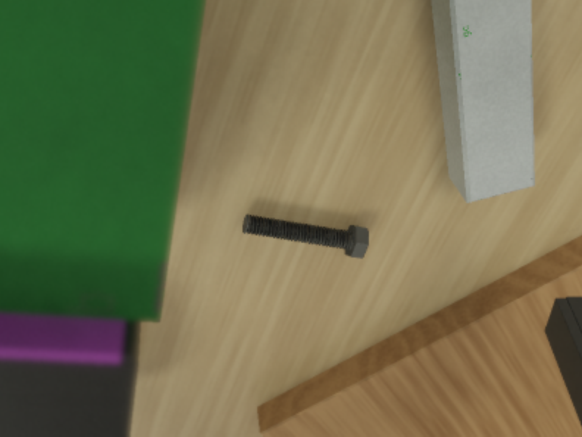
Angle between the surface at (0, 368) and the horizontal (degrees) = 18 degrees
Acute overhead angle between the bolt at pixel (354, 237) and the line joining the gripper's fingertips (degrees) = 16 degrees
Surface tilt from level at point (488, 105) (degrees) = 0 degrees
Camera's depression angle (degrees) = 55 degrees
